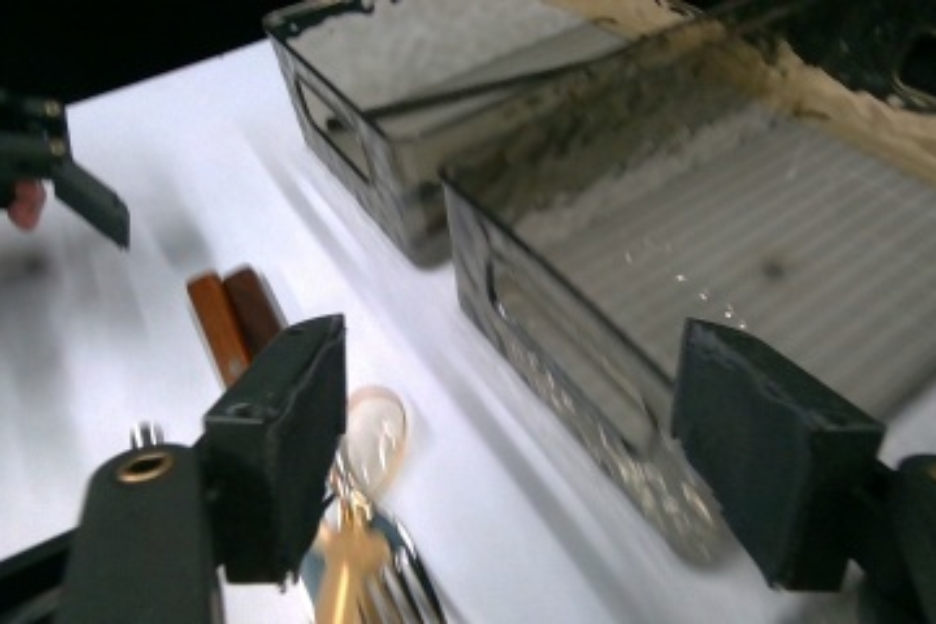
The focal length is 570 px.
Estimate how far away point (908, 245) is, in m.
0.263
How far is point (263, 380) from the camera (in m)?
0.077
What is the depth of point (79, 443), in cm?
23.6
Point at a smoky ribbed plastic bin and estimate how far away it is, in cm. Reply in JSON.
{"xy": [755, 185], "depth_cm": 29.9}
